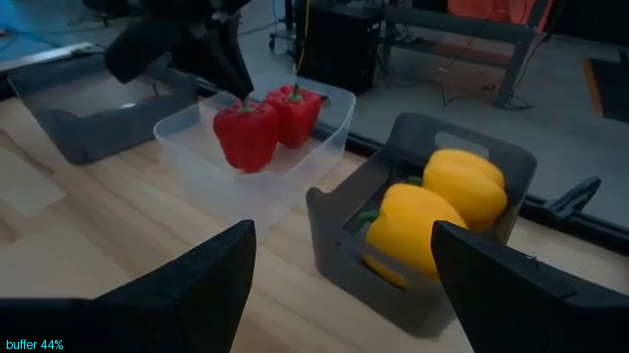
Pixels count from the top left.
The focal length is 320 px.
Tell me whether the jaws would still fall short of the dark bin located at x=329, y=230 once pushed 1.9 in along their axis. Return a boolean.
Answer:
true
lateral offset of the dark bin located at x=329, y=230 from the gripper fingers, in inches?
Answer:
That's 0.1 in left.
